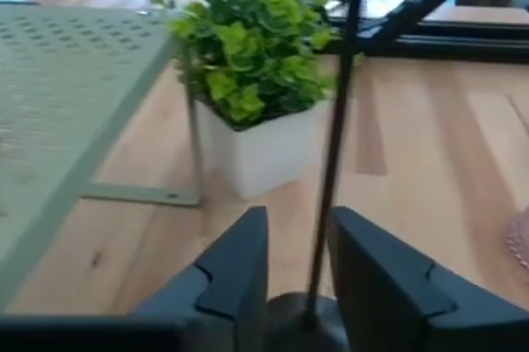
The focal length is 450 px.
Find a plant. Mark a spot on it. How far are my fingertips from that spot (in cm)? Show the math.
Where the fingertips would meet: pixel (301, 230), depth: about 11.0 cm
Plant: pixel (252, 33), depth: about 23.8 cm
Forward = object depth - fingertip depth = 23.8 - 11.0 = 12.8 cm
Right of the fingertips: about -1.4 cm
Down from the fingertips: about -8.3 cm
Distance = sqrt(forward^2 + right^2 + down^2) = sqrt(12.8^2 + (-1.4)^2 + (-8.3)^2) = 15.3 cm
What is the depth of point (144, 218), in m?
0.318
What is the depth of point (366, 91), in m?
0.462
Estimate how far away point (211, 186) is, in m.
0.343
